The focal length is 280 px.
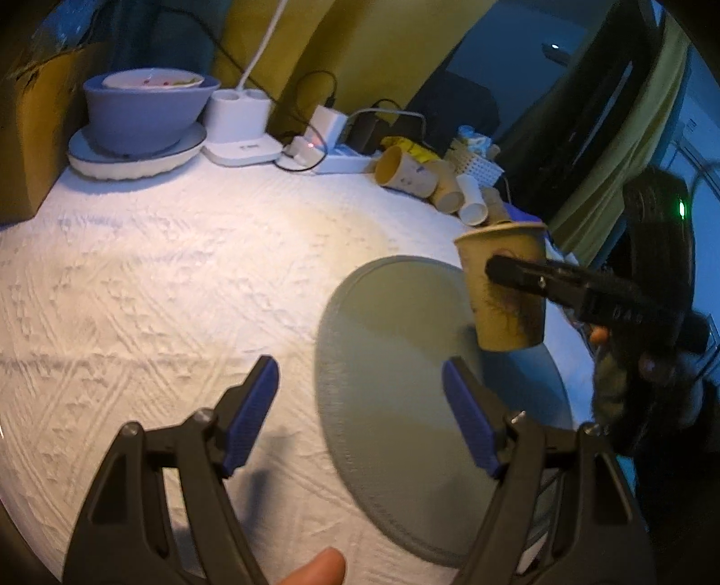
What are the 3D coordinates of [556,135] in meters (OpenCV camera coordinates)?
(0.829, -0.659, 0.802)

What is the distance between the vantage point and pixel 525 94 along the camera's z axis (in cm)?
60.6

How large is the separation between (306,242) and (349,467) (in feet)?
0.605

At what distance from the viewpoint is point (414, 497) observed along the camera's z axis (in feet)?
0.418

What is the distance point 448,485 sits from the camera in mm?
140

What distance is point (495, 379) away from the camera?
227 millimetres

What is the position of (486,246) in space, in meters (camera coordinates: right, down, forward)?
(0.087, -0.031, 0.174)

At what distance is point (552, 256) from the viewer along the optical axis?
1.351 feet

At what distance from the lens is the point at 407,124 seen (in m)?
0.464

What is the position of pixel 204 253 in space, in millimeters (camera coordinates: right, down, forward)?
(-114, -29, 179)

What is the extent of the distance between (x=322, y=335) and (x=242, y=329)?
0.053 m

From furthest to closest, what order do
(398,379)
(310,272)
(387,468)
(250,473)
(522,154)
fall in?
(522,154), (310,272), (398,379), (387,468), (250,473)

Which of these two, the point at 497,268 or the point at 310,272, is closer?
the point at 497,268

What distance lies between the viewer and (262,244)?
0.214 m

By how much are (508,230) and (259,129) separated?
12.90 inches

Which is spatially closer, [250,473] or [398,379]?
[250,473]

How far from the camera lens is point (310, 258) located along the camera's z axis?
230mm

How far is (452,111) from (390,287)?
56.8cm

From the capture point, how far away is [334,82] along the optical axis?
311mm

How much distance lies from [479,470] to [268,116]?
17.81 inches

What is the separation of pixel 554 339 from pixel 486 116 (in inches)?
25.44

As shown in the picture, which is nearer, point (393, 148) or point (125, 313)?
point (125, 313)

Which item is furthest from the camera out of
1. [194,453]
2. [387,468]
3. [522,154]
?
[522,154]
